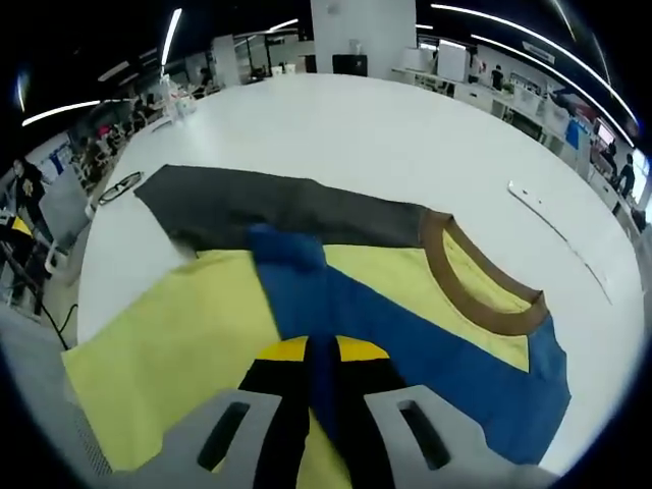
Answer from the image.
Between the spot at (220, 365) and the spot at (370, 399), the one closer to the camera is the spot at (370, 399).
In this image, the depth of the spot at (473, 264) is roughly 5.6 inches.
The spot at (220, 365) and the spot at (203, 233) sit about 4.5 inches from each other.
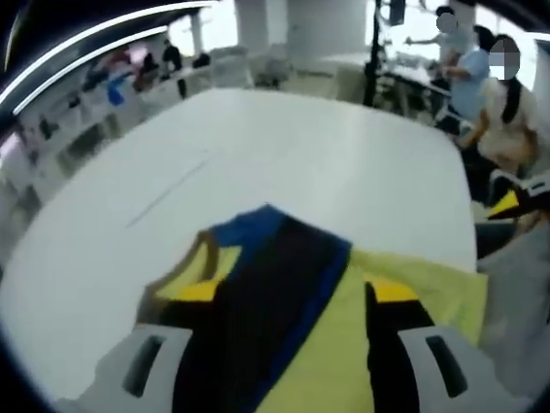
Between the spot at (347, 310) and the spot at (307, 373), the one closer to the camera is the spot at (307, 373).
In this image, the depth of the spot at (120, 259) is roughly 10.9 inches.
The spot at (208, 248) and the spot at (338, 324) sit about 7.9 inches from each other.
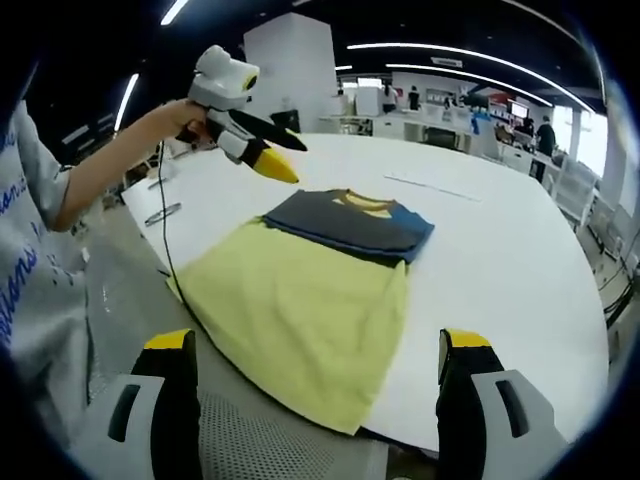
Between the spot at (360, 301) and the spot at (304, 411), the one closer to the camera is the spot at (304, 411).
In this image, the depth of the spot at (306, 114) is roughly 104.4 inches.
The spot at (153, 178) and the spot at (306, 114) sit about 90.7 inches from each other.
